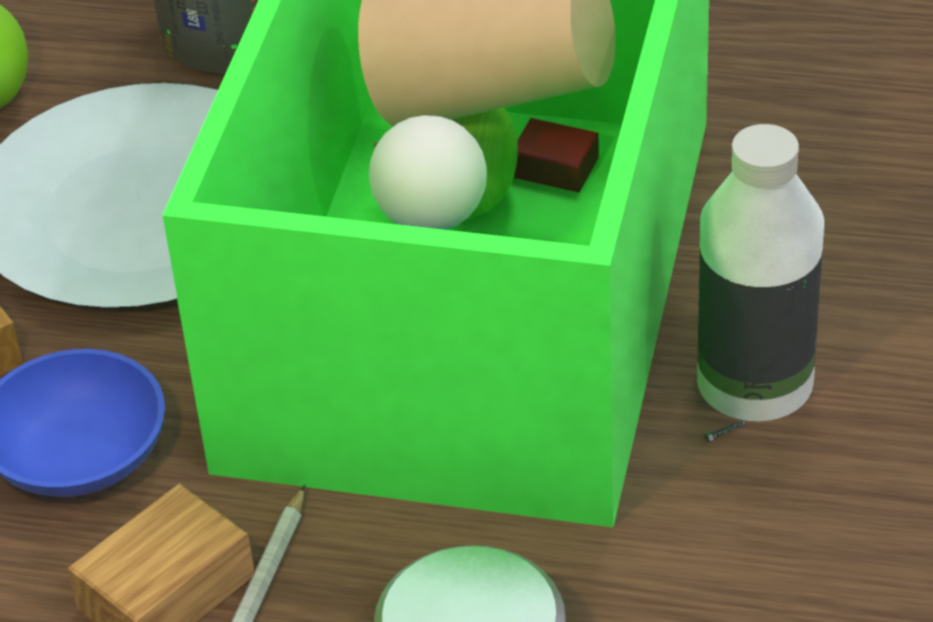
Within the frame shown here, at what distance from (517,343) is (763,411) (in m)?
0.170

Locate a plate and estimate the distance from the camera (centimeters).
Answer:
(97, 193), 136.9 centimeters

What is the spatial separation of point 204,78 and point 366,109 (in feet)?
0.337

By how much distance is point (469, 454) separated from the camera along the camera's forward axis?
1170mm

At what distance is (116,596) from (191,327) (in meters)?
0.127

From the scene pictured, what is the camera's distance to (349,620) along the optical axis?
1.151 m

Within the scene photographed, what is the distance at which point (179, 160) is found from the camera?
1385mm

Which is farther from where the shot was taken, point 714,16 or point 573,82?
point 714,16

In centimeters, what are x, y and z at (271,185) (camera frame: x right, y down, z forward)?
(-9.6, -6.2, 123.3)

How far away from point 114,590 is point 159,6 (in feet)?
1.391

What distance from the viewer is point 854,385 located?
1.242m

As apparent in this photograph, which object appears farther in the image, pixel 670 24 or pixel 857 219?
pixel 857 219

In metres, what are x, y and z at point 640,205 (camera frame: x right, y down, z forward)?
(0.080, -0.048, 1.147)

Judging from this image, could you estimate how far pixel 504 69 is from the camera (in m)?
1.218

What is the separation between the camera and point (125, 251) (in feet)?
4.377

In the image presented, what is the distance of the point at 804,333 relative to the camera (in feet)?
3.930

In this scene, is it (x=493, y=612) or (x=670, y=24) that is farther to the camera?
(x=670, y=24)

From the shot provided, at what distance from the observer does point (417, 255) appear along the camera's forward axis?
108.6 centimetres
